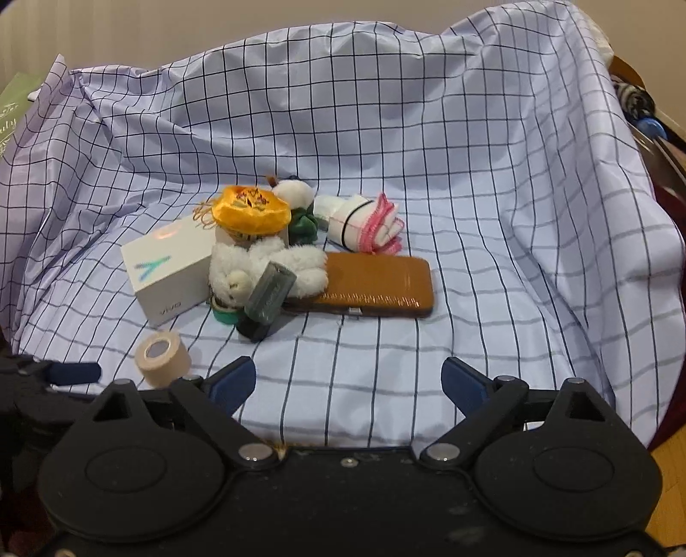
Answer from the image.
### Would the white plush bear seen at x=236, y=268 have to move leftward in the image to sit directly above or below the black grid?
no

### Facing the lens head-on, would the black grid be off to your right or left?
left

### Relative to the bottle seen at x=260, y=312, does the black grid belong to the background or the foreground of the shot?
the background

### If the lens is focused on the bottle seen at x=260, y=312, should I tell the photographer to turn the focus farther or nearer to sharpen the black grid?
farther

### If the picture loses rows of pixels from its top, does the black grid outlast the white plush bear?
no

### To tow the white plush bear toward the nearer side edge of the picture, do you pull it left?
yes

